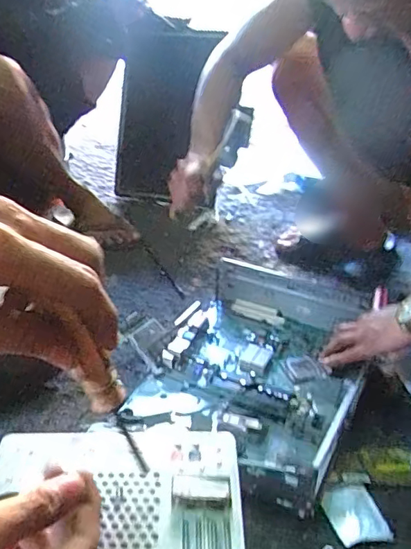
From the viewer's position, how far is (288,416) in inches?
29.67

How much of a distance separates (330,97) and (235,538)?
85.6 cm

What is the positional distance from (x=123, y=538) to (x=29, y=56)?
1484mm

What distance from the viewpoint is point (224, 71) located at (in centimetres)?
110.0

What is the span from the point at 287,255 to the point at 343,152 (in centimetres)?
25.4

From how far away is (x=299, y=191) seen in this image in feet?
4.803

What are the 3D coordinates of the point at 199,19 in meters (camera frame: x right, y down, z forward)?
(-0.021, -0.684, 1.413)

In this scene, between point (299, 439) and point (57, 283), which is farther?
point (299, 439)

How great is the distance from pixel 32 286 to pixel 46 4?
1321 millimetres

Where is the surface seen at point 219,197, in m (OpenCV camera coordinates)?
(0.035, -0.216, 1.456)

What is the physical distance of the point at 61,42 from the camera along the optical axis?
136.1 cm

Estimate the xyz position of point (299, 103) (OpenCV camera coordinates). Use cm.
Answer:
(18.0, -33.4, 104.2)

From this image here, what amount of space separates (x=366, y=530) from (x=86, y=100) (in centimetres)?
129.1

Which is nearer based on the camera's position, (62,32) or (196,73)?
(196,73)

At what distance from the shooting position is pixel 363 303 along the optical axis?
898 mm

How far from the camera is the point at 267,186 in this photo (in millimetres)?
1577

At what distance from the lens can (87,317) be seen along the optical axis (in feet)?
0.836

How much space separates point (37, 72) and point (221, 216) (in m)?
0.711

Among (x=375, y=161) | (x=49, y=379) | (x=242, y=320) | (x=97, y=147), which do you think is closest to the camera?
(x=49, y=379)

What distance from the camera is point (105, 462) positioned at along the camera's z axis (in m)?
0.380

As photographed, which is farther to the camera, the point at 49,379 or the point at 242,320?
the point at 242,320

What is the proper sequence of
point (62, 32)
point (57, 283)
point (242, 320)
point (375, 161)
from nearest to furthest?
point (57, 283)
point (242, 320)
point (375, 161)
point (62, 32)

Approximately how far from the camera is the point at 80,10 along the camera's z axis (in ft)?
4.003
